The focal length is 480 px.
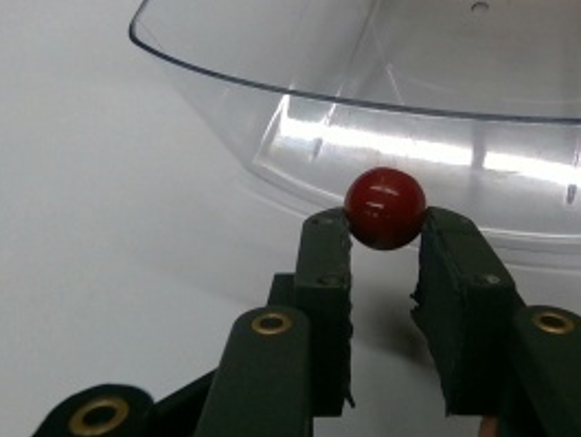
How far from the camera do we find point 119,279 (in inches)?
5.92

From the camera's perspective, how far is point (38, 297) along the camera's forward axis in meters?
0.156

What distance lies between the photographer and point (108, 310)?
0.145m

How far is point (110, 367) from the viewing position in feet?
0.440

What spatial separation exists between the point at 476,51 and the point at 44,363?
168 mm

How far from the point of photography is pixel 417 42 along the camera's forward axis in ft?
0.568

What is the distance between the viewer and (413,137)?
14.7 centimetres

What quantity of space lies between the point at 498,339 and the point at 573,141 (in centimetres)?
9.0

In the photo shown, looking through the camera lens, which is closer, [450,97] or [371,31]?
[450,97]

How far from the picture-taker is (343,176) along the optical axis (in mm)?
147

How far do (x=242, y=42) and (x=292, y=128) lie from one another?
61 millimetres

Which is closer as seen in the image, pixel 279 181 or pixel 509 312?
pixel 509 312

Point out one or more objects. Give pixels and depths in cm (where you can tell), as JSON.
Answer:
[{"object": "clear plastic drawer", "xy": [472, 88]}, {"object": "small red ball knob", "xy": [384, 207], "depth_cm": 8.3}]

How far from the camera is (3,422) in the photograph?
13.4cm

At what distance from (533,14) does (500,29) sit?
14 mm

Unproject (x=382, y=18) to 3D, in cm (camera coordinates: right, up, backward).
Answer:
(3.7, 8.0, -18.7)

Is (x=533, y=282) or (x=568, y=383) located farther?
(x=533, y=282)

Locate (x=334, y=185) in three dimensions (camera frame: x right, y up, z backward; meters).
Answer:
(0.014, 0.010, -0.147)
